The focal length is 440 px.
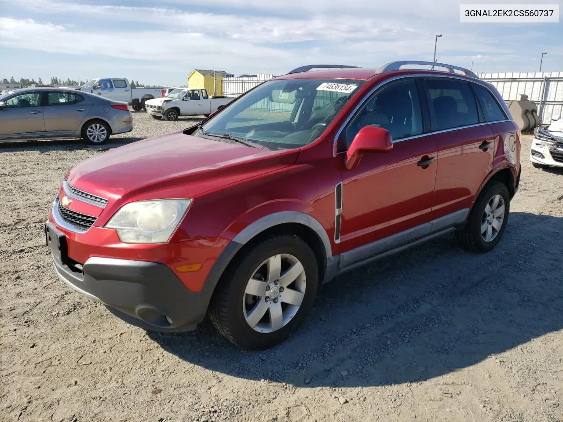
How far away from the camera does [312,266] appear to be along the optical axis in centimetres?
300

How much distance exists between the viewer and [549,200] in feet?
22.7

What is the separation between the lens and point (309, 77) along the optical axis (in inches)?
154

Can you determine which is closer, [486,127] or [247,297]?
[247,297]

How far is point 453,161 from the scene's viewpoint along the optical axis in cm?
398

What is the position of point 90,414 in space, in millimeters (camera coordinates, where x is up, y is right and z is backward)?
(-1097, -1030, -2369)

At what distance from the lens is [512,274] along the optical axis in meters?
4.20

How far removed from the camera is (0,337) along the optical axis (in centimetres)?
301

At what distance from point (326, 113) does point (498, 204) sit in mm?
2526

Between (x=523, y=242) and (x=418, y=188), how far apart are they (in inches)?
85.9

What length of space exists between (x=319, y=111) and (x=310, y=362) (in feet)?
6.04

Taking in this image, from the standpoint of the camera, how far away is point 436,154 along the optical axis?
378 centimetres

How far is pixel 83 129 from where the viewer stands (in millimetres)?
11367

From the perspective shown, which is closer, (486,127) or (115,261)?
(115,261)

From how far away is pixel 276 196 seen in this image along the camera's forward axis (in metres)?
2.74

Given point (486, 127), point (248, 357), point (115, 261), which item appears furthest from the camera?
point (486, 127)

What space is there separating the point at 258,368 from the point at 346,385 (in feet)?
1.82

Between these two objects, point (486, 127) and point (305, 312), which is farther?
point (486, 127)

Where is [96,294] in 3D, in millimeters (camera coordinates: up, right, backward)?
(-492, -1085, -2578)

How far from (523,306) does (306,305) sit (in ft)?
6.24

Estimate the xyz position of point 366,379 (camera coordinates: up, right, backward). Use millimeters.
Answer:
(-1037, 523, -2701)

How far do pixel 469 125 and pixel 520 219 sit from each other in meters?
2.39

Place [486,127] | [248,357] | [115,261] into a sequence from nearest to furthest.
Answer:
[115,261] < [248,357] < [486,127]
